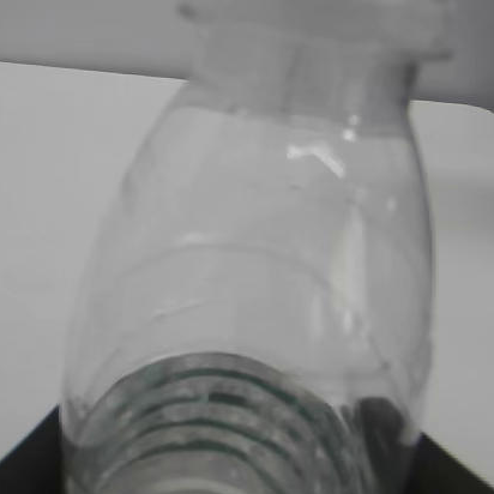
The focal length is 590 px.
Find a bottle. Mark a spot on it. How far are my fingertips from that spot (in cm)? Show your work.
Where the fingertips would meet: pixel (222, 442), depth ≈ 12.0 cm
Bottle: pixel (212, 278), depth ≈ 32.6 cm
Ahead = object depth − fingertip depth = 32.6 − 12.0 = 20.6 cm
Right of the fingertips ≈ 0.0 cm
Down from the fingertips ≈ -2.9 cm
Distance = √(ahead² + right² + down²) = √(20.6² + 0.0² + (-2.9)²) = 20.8 cm
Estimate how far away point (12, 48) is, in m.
0.703
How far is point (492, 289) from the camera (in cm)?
33.4
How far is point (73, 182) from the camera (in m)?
0.431
